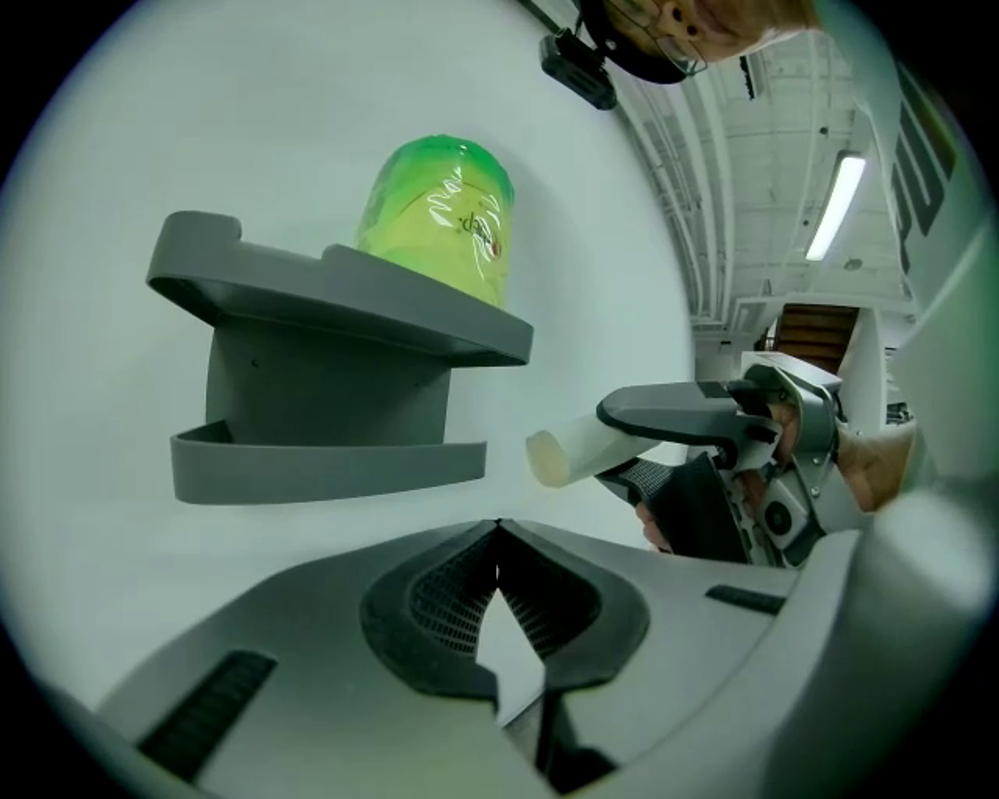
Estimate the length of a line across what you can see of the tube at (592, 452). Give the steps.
True size: about 3.5 cm
Edge pixels: (580, 417), (600, 473)
Size in pixels = sqrt((600 - 580)^2 + (473 - 417)^2) = 59 px
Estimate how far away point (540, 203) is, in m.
0.259
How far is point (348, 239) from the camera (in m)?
0.128
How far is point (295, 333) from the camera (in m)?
0.115
